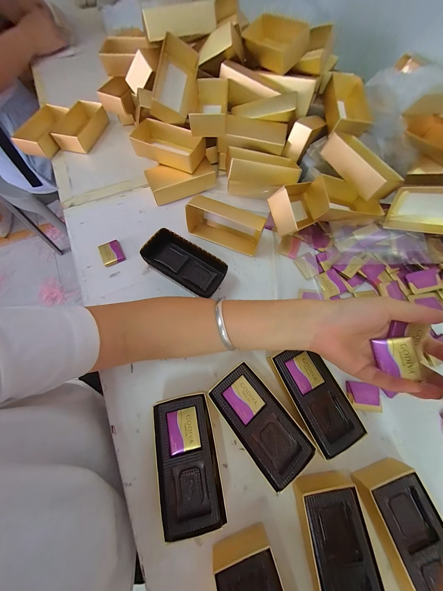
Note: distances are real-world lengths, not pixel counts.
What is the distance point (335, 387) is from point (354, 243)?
0.226 meters

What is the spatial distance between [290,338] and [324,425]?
11.5cm

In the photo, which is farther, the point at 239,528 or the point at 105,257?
the point at 105,257

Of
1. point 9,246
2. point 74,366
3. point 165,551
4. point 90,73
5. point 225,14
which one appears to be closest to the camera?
point 74,366

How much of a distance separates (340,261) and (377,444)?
0.792 ft

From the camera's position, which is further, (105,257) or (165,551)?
(105,257)

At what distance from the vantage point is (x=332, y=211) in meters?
0.270

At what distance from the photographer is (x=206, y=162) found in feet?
1.141

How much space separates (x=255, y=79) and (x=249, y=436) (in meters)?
0.545

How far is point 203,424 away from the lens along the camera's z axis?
214mm

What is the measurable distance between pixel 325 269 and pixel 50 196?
3.296 feet

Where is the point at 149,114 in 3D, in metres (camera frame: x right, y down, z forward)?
(-0.123, -0.309, 0.334)

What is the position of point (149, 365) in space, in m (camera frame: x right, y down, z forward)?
(-0.095, 0.093, 0.259)

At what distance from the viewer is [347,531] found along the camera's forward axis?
185 mm

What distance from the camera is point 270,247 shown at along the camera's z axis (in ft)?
1.070

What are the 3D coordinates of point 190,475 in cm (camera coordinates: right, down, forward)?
(-3.1, 18.3, 19.9)

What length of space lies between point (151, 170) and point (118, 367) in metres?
0.329

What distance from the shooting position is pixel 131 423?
0.237 m

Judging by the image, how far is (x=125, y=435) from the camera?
0.763ft

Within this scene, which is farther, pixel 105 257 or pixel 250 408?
pixel 105 257

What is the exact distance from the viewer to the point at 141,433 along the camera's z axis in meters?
0.234

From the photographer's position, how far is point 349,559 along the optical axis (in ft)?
0.586

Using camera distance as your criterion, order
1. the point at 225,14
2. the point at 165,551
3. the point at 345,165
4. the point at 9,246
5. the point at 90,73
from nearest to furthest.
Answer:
the point at 165,551 < the point at 345,165 < the point at 225,14 < the point at 90,73 < the point at 9,246
